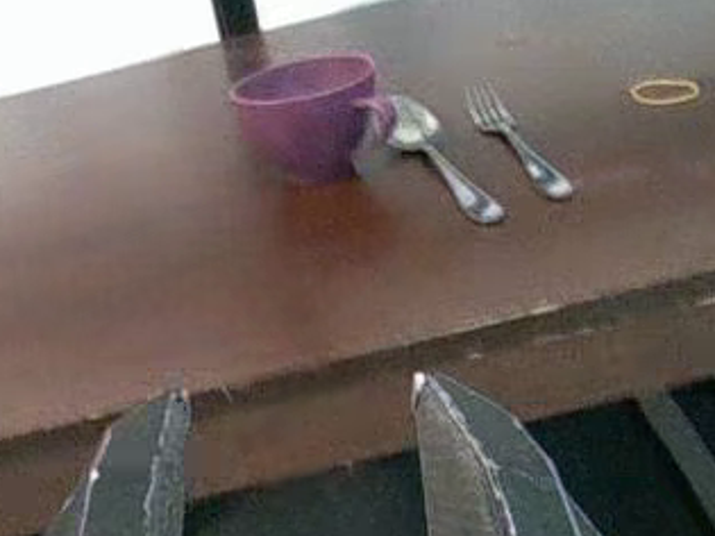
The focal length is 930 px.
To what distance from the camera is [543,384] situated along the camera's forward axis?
476 mm

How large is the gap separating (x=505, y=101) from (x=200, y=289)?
0.908ft

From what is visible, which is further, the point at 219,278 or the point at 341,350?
the point at 219,278

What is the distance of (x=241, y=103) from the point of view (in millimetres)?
586

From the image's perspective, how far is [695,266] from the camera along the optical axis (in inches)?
18.30

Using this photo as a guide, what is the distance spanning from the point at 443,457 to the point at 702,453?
1.030 metres

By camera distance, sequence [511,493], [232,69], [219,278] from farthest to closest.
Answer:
1. [232,69]
2. [219,278]
3. [511,493]

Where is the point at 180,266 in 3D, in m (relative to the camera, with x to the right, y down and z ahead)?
(-0.108, -0.001, 0.562)

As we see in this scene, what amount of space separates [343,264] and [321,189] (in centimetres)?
10.1

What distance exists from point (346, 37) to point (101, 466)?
2.820 feet

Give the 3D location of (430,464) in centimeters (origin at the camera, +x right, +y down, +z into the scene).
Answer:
(0.8, 2.2, 10.5)

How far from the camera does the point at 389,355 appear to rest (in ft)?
1.490

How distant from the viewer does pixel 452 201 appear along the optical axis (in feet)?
1.869

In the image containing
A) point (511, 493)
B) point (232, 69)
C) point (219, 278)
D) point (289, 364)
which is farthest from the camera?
point (232, 69)

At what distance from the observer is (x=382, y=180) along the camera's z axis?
609 millimetres

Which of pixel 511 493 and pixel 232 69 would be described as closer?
pixel 511 493

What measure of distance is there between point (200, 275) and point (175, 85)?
400mm

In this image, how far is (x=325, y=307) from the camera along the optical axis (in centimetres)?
49.1

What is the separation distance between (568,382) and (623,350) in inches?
1.17

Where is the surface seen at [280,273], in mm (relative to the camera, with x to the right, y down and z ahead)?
(-45, 3, 532)

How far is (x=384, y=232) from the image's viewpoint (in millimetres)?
548

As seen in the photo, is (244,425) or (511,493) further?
(244,425)

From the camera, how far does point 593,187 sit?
55.0 centimetres
